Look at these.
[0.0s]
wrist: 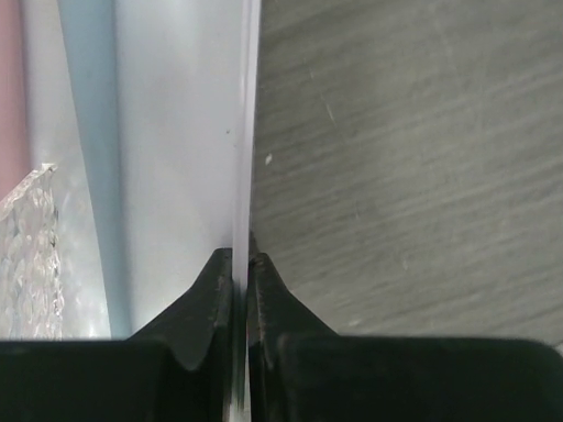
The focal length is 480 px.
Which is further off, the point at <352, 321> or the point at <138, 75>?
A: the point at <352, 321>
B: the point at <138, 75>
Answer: A: the point at <352, 321>
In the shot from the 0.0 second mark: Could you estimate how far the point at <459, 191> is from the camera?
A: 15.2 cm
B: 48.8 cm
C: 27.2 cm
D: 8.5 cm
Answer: A: 15.2 cm
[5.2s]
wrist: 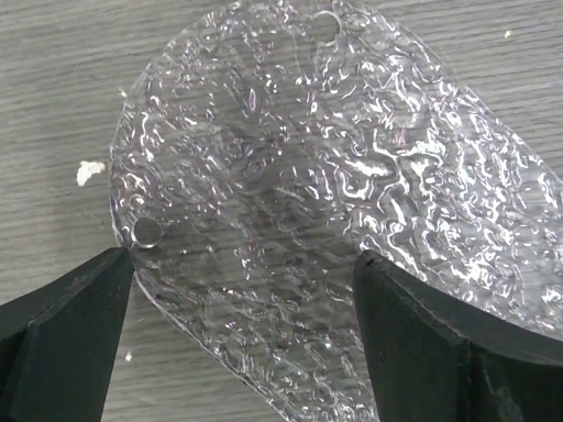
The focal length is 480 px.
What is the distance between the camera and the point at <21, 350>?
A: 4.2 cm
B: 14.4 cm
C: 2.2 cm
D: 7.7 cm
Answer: D: 7.7 cm
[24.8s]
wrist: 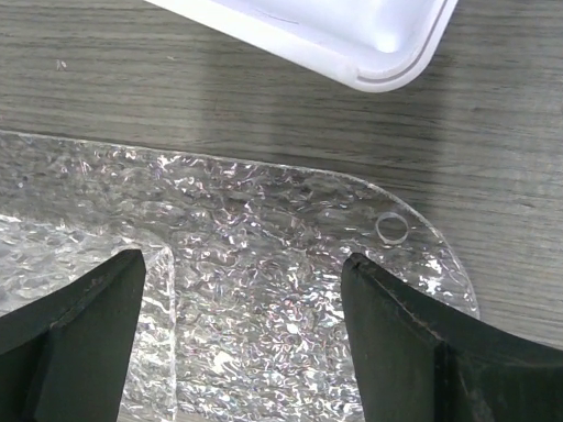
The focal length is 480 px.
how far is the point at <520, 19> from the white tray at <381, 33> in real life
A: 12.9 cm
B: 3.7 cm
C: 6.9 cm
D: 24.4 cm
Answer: B: 3.7 cm
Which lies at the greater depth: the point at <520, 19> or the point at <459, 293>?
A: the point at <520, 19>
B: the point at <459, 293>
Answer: B: the point at <459, 293>
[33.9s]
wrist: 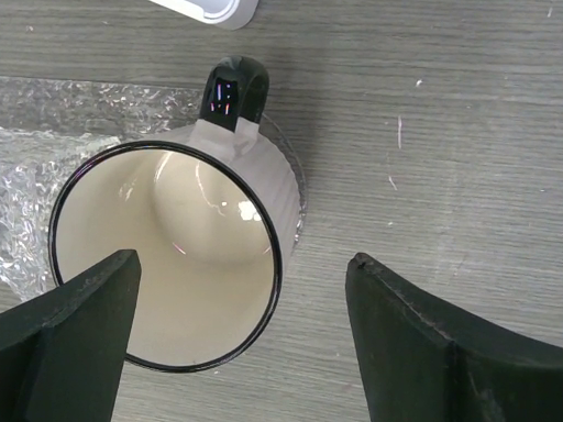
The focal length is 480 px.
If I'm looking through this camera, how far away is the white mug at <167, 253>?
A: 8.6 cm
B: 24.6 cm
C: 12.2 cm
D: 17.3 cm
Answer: B: 24.6 cm
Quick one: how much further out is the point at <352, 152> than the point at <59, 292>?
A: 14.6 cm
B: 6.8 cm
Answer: A: 14.6 cm
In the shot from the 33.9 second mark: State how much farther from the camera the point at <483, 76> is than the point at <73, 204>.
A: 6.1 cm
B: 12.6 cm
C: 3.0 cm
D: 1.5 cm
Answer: A: 6.1 cm
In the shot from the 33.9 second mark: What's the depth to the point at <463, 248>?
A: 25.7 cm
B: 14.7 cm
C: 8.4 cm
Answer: A: 25.7 cm
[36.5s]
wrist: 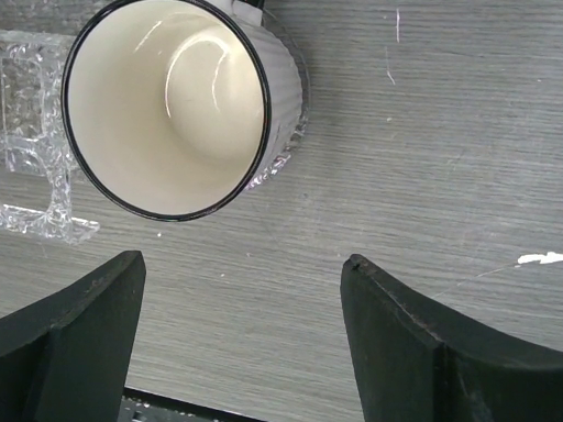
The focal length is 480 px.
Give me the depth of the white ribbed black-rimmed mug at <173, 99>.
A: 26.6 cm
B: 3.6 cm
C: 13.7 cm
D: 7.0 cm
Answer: A: 26.6 cm
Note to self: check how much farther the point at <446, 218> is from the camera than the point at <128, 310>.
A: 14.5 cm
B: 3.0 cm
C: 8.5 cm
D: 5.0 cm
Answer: A: 14.5 cm
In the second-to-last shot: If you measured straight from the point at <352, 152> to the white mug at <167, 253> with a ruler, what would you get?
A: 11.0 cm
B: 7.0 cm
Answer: A: 11.0 cm
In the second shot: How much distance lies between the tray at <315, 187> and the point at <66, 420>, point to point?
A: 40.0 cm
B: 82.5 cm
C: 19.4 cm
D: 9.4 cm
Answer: D: 9.4 cm
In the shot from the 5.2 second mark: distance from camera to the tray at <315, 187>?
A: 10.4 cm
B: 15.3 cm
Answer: B: 15.3 cm
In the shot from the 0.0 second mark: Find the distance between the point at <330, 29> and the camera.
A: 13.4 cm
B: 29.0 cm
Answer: A: 13.4 cm
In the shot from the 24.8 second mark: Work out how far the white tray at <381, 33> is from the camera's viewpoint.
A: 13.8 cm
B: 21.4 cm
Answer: A: 13.8 cm
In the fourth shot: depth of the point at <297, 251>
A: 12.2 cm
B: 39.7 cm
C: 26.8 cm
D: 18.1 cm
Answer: C: 26.8 cm
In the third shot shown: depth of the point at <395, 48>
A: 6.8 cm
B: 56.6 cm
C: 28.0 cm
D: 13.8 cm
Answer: D: 13.8 cm
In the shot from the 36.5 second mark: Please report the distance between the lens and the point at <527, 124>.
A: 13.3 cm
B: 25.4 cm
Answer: B: 25.4 cm
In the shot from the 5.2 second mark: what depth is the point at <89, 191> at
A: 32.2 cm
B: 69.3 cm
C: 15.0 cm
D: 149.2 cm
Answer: C: 15.0 cm
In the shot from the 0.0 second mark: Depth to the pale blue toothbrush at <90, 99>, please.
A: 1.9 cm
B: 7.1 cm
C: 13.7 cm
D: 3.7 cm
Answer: C: 13.7 cm
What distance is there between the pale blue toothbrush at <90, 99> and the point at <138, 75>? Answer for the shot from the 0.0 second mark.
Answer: 1.6 cm
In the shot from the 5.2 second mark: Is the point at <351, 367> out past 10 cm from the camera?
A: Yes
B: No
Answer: A: Yes
